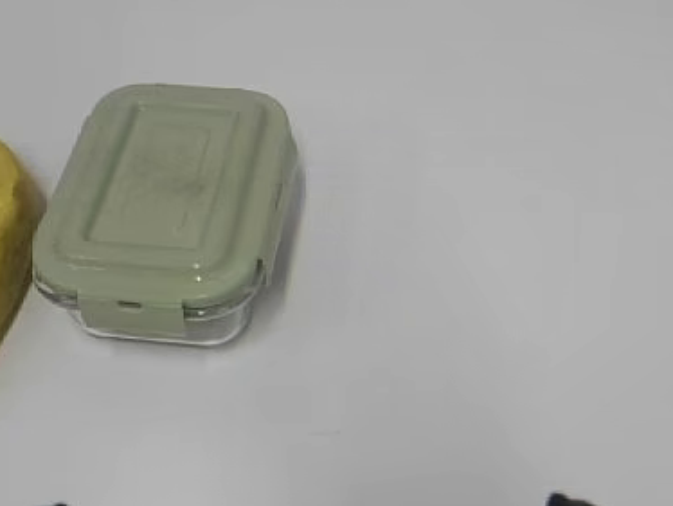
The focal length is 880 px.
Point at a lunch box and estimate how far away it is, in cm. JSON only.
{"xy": [170, 206], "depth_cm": 40.2}
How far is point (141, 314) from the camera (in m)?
0.384
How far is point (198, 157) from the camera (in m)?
0.420
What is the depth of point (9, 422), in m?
0.409
